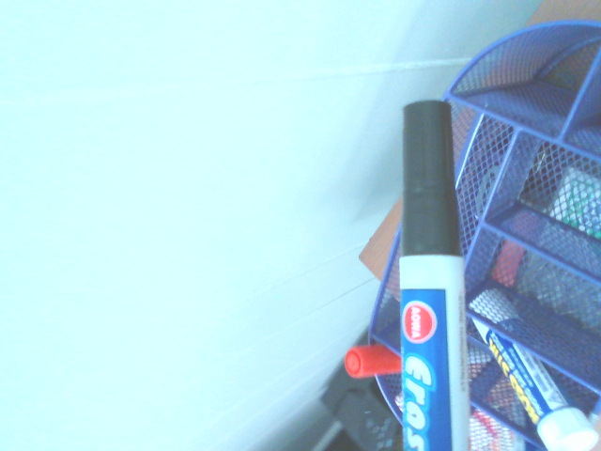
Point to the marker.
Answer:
(429, 179)

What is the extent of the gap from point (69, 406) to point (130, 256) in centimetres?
12.5

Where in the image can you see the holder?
[512,85]

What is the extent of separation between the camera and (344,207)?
17.28 inches

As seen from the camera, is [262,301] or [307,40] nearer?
[307,40]

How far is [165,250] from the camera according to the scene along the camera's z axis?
0.320 meters

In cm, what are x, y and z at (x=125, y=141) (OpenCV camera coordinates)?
(-7.6, -3.4, 24.6)

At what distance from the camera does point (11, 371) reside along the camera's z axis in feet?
0.972

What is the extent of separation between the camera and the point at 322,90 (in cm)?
31.5

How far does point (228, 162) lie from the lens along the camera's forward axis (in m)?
0.303

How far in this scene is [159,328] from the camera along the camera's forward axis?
37.5 cm

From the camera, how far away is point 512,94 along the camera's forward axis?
28.5 cm

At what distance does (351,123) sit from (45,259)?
195 millimetres

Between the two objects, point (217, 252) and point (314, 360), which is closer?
point (217, 252)

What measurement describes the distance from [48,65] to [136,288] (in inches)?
6.18

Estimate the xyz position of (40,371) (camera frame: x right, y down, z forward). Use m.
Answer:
(-0.142, 0.083, 0.314)

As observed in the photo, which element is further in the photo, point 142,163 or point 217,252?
point 217,252

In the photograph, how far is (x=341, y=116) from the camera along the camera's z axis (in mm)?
347

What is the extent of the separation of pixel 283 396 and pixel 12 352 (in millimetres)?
423
